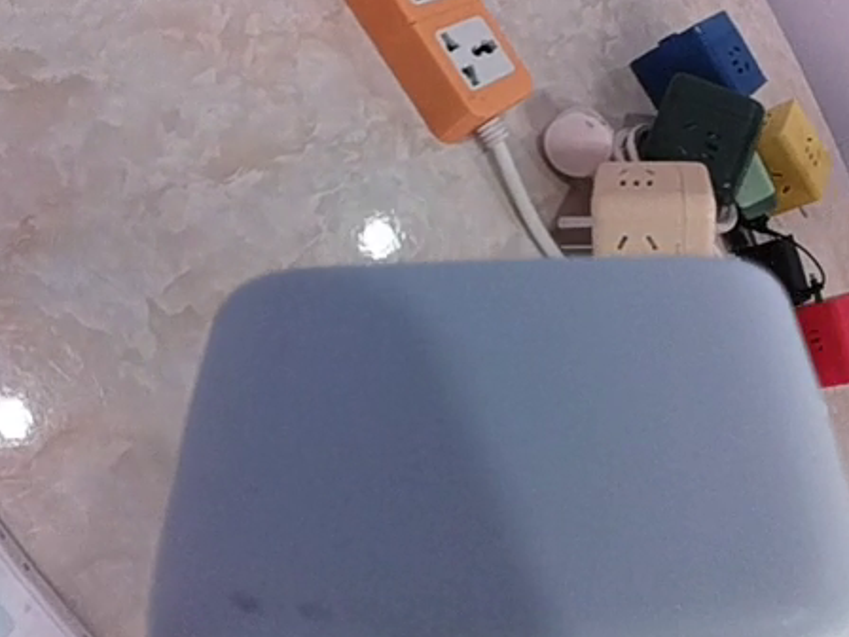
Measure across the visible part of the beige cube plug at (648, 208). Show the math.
True span ≈ 5.6 cm
Edge pixels: (592, 208), (715, 208)
Span in pixels = 715 − 592 = 123 px
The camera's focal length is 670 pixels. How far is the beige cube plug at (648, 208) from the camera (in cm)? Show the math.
Depth = focal length × true span / span in pixels = 670 × 5.6 / 123 = 30.5 cm
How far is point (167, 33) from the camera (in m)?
0.240
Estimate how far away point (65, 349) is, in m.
0.200
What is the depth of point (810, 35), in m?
0.651
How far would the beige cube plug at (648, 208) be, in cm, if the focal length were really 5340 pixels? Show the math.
Depth = focal length × true span / span in pixels = 5340 × 5.6 / 123 = 243.1 cm
